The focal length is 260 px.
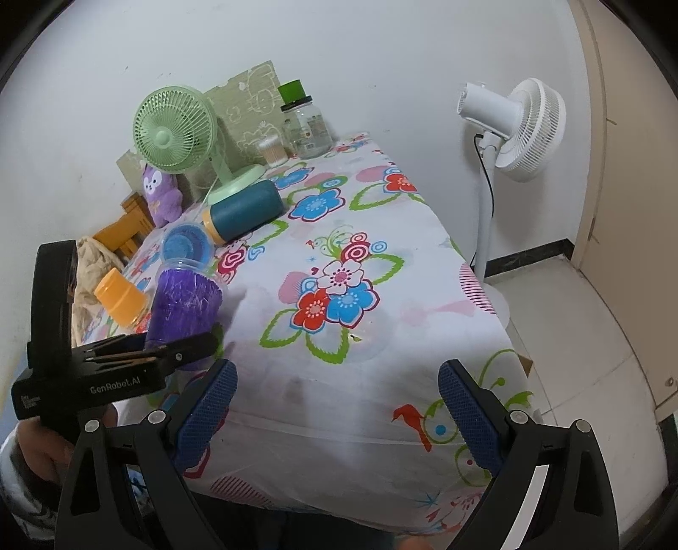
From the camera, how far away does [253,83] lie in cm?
49.2

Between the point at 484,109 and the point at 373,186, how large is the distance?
1.303 feet

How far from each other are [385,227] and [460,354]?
15.0 cm

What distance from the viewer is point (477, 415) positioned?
70mm

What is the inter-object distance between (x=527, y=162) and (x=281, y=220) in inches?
20.52

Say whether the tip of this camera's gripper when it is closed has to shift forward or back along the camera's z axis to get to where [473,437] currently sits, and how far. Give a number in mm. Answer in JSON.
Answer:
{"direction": "back", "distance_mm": 59}

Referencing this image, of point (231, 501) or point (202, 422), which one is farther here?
point (231, 501)

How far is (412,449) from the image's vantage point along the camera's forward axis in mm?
111

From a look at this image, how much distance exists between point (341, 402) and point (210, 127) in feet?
1.796

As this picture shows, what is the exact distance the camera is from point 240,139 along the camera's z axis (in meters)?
0.599

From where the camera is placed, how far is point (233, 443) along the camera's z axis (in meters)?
0.140

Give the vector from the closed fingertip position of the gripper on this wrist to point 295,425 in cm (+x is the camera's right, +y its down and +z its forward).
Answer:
(-2.6, 4.5, 1.1)

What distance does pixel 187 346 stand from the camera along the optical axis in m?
0.160

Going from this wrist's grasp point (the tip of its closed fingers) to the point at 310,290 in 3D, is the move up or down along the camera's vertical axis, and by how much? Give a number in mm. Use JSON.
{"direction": "up", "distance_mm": 35}

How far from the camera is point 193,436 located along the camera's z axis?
6.6cm

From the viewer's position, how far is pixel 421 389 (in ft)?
0.434

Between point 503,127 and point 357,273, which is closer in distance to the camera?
point 357,273

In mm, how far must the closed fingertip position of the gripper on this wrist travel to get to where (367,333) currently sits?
47

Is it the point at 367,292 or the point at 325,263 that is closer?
the point at 367,292

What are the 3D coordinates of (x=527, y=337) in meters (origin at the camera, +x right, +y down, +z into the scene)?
(0.729, 0.184, 0.788)

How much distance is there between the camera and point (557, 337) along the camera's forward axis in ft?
2.375

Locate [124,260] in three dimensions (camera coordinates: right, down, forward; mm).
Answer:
(-871, -119, 803)

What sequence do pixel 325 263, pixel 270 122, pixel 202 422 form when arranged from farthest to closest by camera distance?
pixel 270 122 → pixel 325 263 → pixel 202 422

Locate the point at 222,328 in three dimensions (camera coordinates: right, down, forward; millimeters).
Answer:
(-106, 37, 224)

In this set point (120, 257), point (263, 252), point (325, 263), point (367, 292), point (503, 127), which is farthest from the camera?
point (120, 257)
